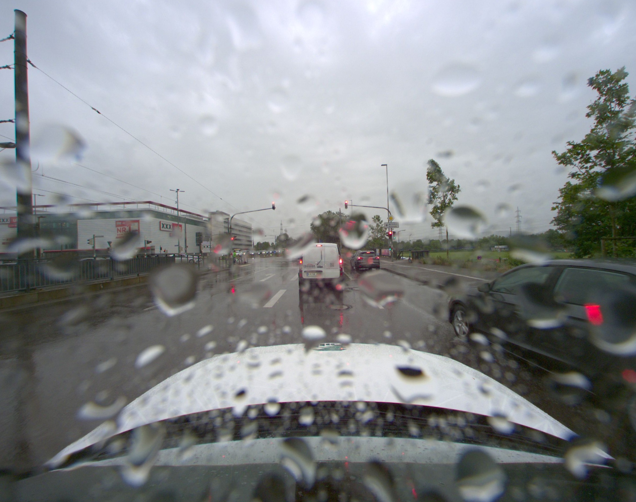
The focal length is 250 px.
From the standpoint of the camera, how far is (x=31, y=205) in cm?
776

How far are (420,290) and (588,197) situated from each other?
7747 mm

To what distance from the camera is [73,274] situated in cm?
870

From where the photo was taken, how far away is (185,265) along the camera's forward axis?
51.6 feet

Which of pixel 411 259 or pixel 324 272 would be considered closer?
pixel 324 272

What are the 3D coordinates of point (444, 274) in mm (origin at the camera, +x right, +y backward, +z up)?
(6295, -12367, -1145)

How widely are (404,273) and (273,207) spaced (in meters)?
16.8

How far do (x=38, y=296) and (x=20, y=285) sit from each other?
0.50 meters

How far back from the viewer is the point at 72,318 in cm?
851

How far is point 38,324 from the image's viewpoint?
7445mm

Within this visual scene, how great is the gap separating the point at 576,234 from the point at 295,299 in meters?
45.7

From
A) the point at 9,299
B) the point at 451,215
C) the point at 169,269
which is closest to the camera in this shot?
the point at 9,299

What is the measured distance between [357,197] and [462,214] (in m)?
10.9

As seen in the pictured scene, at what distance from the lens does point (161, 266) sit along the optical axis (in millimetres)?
13443

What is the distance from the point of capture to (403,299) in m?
26.2

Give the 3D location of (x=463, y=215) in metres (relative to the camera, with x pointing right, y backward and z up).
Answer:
(10.89, -18.57, 2.60)

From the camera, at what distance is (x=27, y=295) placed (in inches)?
284

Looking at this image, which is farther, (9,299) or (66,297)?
(66,297)

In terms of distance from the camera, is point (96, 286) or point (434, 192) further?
point (434, 192)

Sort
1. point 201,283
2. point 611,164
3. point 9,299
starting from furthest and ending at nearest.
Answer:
point 201,283, point 611,164, point 9,299

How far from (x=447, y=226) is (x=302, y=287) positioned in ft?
50.6

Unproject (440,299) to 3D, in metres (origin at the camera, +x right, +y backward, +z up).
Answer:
(3.61, -7.36, -1.39)

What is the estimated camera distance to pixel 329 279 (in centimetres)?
943
